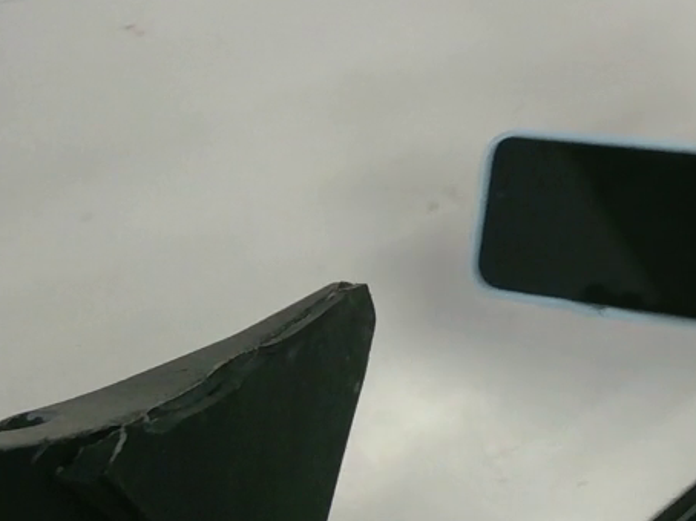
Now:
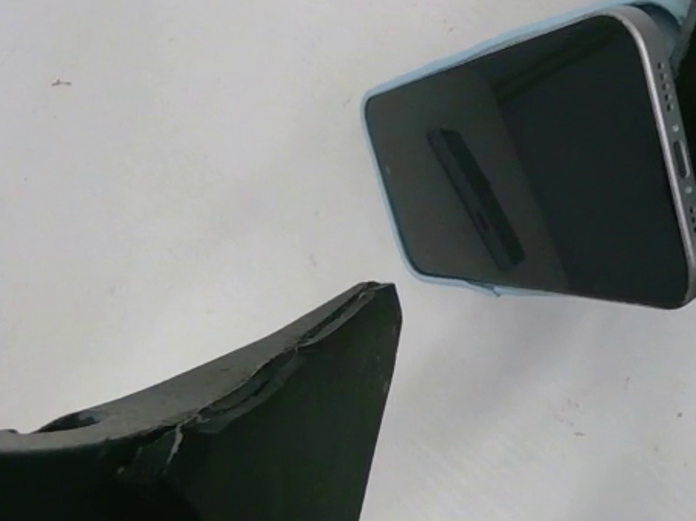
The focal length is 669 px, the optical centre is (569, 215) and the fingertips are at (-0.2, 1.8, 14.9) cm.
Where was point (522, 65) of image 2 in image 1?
[695, 161]
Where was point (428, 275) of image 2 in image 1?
[499, 288]
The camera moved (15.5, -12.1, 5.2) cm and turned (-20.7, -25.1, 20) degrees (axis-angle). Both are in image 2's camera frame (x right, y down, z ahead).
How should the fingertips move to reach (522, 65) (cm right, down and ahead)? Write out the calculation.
Match in image 1: (695, 161)
Lens distortion: small
With the camera's turn undone = (695, 161) rotated by (20.7, 25.1, -20) degrees = (999, -264)
Parallax in x = 999 - 522 = 477 px
Pixels from centre = 999 - 569 = 430 px
Depth = (focal length * move right - pixels from centre * move ahead) / parallax = (669 * 15.5 - 430 * 5.2) / 477 = (10369.5 - 2236) / 477 = 8133.5 / 477 = 17.1 cm
Right of the camera = (x - centre x) * depth / focal length = (522 - 569) * 17.1 / 669 = -1.2 cm
Down from the camera = (y - centre y) * depth / focal length = (65 - 215) * 17.1 / 669 = -3.8 cm
From the fingertips = (right, down, depth) - fingertips = (-1.2, -3.8, 17.1) - (-0.2, 1.8, 14.9) = (-1.0, -5.6, 2.2) cm
Between the fingers? no
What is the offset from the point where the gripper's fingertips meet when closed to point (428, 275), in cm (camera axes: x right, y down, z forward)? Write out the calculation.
Match in image 1: (499, 288)
Lens distortion: small
With the camera's turn undone = (499, 288) rotated by (20.7, 25.1, -20) degrees = (787, 7)
Parallax in x = 787 - 428 = 359 px
Pixels from centre = 787 - 569 = 218 px
Depth = (focal length * move right - pixels from centre * move ahead) / parallax = (669 * 15.5 - 218 * 5.2) / 359 = (10369.5 - 1133.6) / 359 = 9235.9 / 359 = 25.7 cm
Right of the camera = (x - centre x) * depth / focal length = (428 - 569) * 25.7 / 669 = -5.4 cm
Down from the camera = (y - centre y) * depth / focal length = (275 - 215) * 25.7 / 669 = 2.3 cm
From the fingertips = (right, down, depth) - fingertips = (-5.4, 2.3, 25.7) - (-0.2, 1.8, 14.9) = (-5.2, 0.5, 10.8) cm
Between the fingers? no
